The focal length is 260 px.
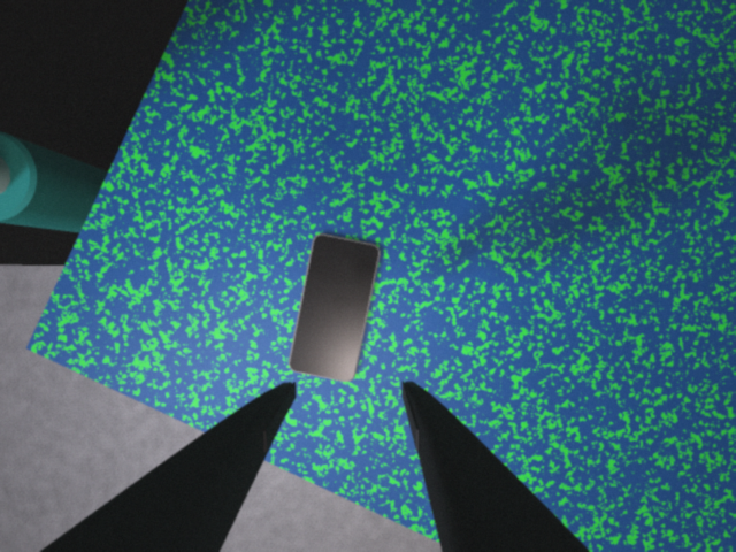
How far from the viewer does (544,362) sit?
0.947ft

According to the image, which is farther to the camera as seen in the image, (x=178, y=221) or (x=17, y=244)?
(x=17, y=244)

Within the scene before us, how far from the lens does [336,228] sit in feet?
0.924

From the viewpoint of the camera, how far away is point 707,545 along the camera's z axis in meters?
0.297

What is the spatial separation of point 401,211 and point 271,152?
6.00 inches

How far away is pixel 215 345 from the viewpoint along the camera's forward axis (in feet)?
0.931

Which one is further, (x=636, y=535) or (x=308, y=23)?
(x=636, y=535)

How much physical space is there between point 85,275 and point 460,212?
0.409 metres

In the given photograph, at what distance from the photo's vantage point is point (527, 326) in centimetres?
28.7

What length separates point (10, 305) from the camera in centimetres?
111.1

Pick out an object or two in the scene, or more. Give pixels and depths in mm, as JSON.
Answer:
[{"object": "phone", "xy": [334, 307], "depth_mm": 276}]

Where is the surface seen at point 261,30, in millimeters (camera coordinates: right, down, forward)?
(-112, -259, 275)

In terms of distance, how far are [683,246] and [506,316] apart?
0.687 feet

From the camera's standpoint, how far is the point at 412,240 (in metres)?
0.283

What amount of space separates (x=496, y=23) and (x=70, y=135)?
0.634 m

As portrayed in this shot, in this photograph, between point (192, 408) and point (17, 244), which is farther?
point (17, 244)

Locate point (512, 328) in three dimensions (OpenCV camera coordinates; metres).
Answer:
(0.159, 0.058, 0.287)

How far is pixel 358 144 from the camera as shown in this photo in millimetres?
279
